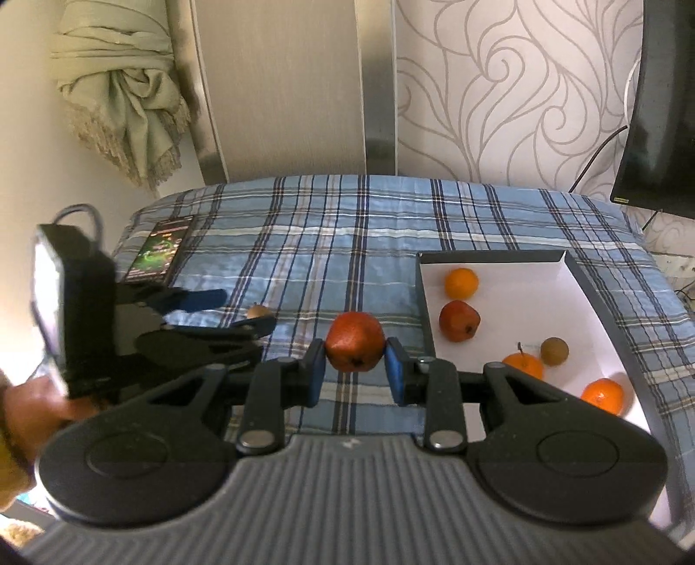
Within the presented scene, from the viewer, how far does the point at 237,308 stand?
32.6 centimetres

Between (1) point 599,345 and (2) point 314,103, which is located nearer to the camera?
(1) point 599,345

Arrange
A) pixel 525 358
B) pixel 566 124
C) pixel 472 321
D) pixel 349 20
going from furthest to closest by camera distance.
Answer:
pixel 566 124 > pixel 349 20 > pixel 472 321 > pixel 525 358

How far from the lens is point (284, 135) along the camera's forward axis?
0.556 metres

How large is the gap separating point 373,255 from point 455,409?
0.316m

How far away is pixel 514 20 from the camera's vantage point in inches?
15.35

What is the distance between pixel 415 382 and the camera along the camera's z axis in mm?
92

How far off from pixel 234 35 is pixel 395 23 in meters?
0.281

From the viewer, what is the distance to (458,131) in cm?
55.8

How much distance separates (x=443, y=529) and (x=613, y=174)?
31.70 inches

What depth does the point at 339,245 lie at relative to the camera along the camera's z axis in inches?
15.61

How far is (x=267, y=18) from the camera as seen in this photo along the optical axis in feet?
1.345

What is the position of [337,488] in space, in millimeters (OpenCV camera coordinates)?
(-3, 36, 43)

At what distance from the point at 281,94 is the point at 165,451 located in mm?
578

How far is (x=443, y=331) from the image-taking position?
0.888 feet

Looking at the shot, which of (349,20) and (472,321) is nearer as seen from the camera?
(472,321)

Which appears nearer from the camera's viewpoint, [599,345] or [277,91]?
[599,345]

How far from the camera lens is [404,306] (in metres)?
0.314

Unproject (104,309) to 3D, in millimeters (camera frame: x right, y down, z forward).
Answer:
(-123, 21, 124)

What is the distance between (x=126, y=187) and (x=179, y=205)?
0.173 m

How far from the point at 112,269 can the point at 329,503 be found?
143 mm

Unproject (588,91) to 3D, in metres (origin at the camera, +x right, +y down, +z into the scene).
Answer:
(0.467, -0.348, 0.439)

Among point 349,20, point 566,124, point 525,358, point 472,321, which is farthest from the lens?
point 566,124
